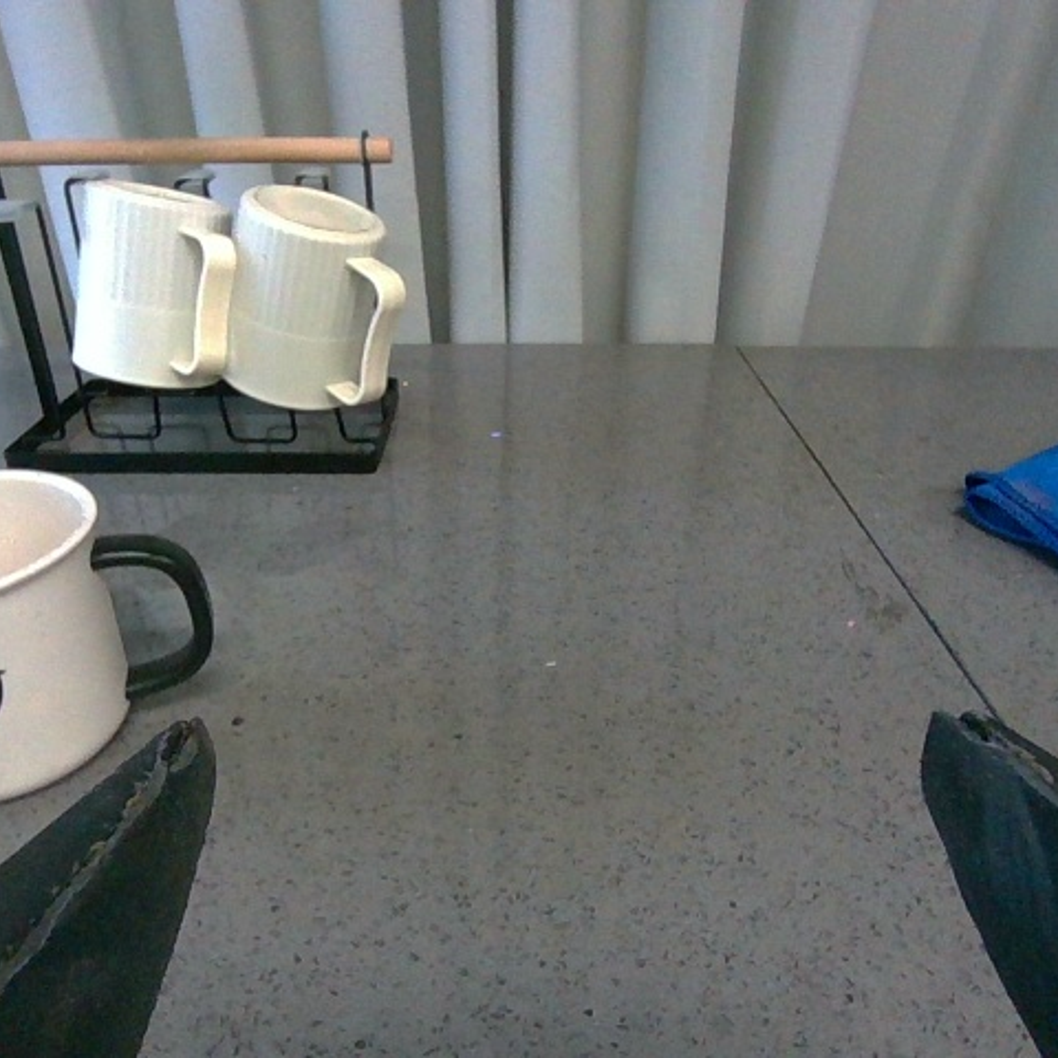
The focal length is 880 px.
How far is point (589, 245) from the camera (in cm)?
71.7
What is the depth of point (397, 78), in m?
0.65
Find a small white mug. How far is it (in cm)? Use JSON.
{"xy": [157, 254], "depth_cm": 44.2}
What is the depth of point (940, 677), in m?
0.35
